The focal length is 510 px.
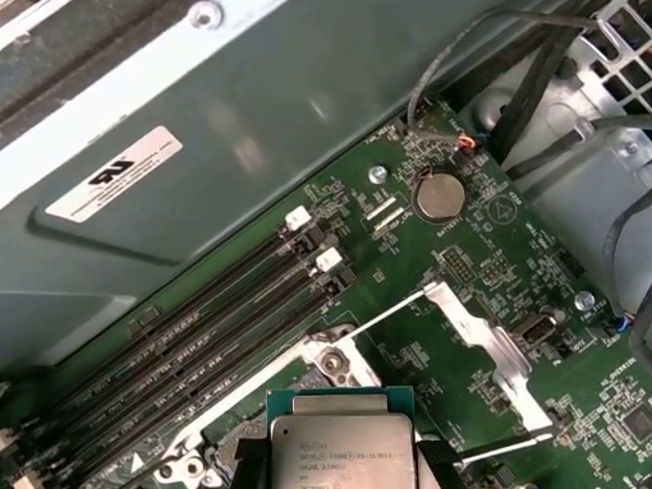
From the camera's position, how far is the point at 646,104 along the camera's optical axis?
21.6 centimetres

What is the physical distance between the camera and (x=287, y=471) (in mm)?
141

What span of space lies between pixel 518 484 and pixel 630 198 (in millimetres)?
136

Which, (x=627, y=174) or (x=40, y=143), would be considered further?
(x=627, y=174)

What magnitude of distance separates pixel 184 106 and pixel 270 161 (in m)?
0.07

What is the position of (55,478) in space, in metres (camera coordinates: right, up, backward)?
(-0.110, -0.095, -0.199)

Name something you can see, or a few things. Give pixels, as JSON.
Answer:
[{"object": "cpu cover", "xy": [485, 345]}]

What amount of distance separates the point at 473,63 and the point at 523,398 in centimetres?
15.4

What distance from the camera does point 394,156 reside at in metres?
0.22

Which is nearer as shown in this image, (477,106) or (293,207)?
(293,207)

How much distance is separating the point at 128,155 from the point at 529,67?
0.20 m

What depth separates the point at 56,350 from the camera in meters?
0.20

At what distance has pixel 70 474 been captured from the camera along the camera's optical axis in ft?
0.67

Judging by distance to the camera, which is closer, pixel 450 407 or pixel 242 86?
pixel 242 86

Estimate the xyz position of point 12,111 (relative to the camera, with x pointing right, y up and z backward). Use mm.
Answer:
(-44, 19, -69)

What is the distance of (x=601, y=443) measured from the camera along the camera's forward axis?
208 mm

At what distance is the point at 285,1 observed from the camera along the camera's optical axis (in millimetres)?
72

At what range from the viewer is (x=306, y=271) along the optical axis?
0.692 feet
